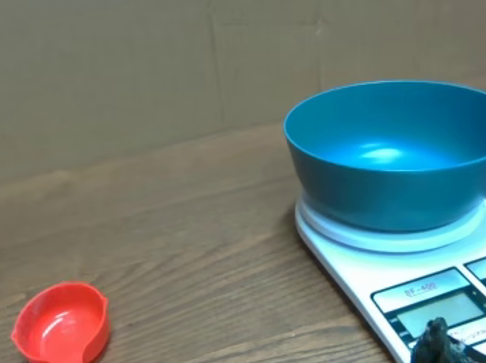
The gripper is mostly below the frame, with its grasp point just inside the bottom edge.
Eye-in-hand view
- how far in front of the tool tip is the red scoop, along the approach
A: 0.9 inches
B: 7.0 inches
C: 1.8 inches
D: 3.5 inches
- B
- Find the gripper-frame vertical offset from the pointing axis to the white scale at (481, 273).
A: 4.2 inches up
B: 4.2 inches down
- B
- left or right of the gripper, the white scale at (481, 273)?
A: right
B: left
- A
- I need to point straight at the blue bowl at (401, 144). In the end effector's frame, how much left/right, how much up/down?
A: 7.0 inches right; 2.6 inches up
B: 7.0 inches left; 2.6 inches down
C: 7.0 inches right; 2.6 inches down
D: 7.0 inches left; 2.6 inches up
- C
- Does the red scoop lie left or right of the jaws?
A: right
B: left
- B
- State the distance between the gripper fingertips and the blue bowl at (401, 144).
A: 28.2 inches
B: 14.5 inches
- B
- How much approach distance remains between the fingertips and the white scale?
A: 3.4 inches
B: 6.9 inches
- B
